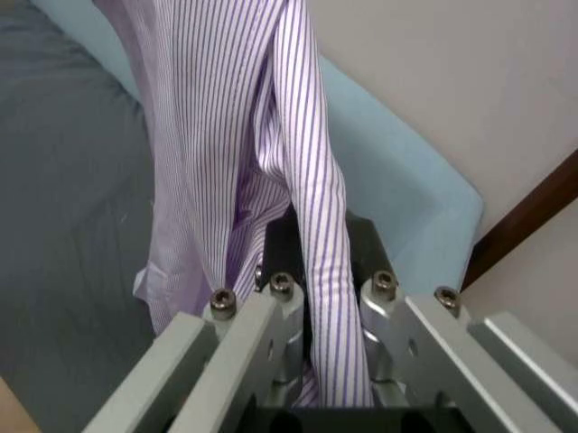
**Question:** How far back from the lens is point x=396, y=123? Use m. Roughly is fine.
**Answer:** Point x=396, y=123 sits about 0.71 m away.

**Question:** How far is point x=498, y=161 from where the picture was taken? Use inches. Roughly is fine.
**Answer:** Close to 24 in.

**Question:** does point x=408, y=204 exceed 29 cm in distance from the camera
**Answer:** yes

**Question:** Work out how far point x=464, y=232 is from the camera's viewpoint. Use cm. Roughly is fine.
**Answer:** It's roughly 64 cm from the lens.

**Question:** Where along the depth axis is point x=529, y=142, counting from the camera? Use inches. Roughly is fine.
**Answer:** It's roughly 23 in from the lens.

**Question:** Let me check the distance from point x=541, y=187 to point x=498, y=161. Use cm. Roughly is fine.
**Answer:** 9 cm or so.

